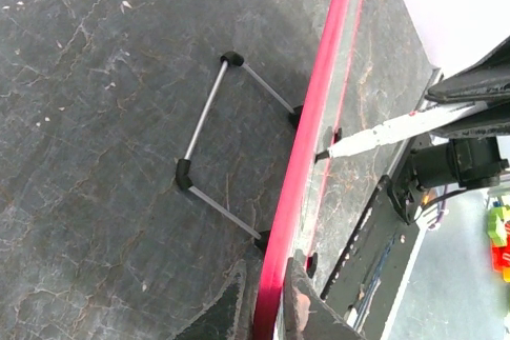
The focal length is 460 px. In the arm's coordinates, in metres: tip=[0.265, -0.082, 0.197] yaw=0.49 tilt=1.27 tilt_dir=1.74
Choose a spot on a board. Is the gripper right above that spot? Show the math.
Board: pixel (299, 174)
Where the gripper would land: (48, 301)
Offset right in the picture ≈ -0.011 m, ignoring height (the point only appears right of the landing spot because of the viewpoint)
Offset up in the picture ≈ 0.025 m
Picture right, in the arm's axes = (cos(yaw), sin(yaw)) = (cos(0.49), sin(0.49)) = (0.882, 0.471)
Picture up, in the arm's axes = (-sin(yaw), cos(yaw)) = (-0.471, 0.882)
Move = offset right × picture right + offset up × picture up = -0.011 × (0.882, 0.471) + 0.025 × (-0.471, 0.882) = (-0.021, 0.017) m
Goal = tip + move = (0.265, -0.082) + (-0.021, 0.017) = (0.244, -0.065) m
Distance to move = √((-0.021)² + 0.017²) = 0.027 m
Lined up (within 0.02 m)? 0.027 ≥ 0.02, so no
